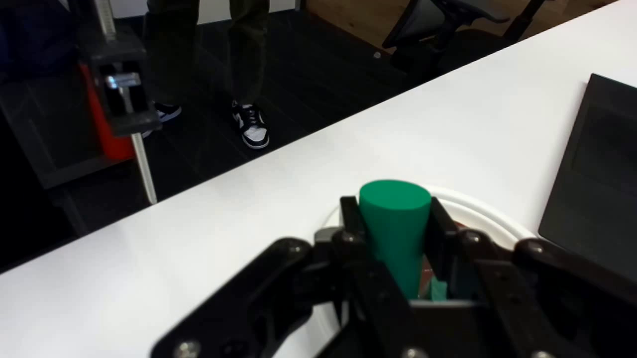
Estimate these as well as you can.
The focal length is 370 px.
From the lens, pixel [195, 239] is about 0.214 m away.
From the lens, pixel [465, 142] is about 0.328 m away.
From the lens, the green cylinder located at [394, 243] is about 0.149 m away.
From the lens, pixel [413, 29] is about 1.297 m away.
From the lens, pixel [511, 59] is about 0.488 m away.
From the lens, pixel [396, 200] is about 0.152 m away.
